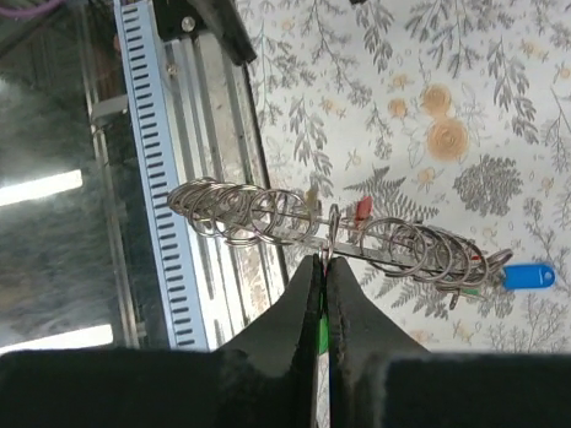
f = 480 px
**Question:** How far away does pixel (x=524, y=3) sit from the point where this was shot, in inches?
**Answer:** 17.4in or so.

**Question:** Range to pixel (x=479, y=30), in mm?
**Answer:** Its depth is about 450mm.

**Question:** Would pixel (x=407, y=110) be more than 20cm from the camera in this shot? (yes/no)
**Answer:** Yes.

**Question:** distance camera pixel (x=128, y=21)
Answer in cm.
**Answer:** Roughly 53.5cm.

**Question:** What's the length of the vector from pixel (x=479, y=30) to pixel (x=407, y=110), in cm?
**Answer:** Approximately 10.7cm.

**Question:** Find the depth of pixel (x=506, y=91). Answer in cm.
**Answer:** 44.2cm or so.

